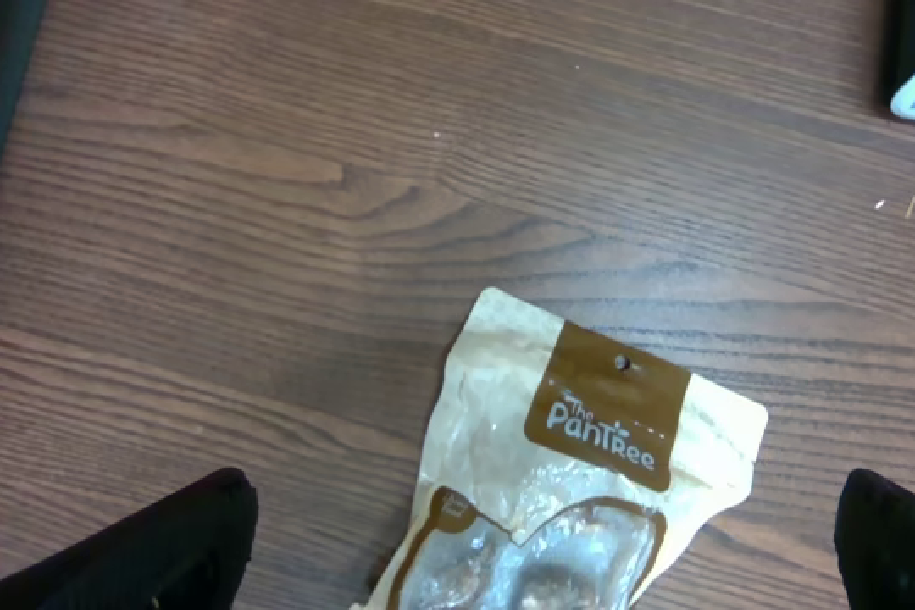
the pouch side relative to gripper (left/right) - Right
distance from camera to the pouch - 0.246 m
